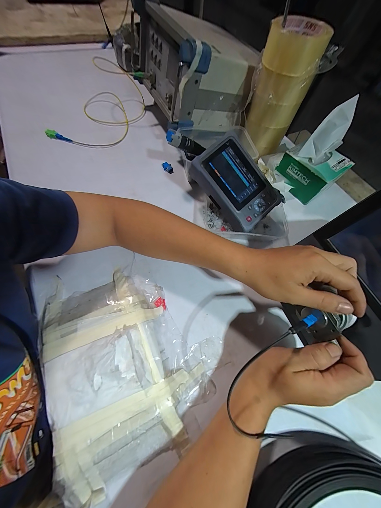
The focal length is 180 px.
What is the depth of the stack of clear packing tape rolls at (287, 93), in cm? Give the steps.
Edge pixels: (317, 19), (259, 156)
Real size: about 33.1 cm
Apparent size = sqrt((317 - 259)^2 + (156 - 19)^2) = 149 px
Depth = focal length * real size / apparent size = 180 * 33.1 / 149 = 40.0 cm
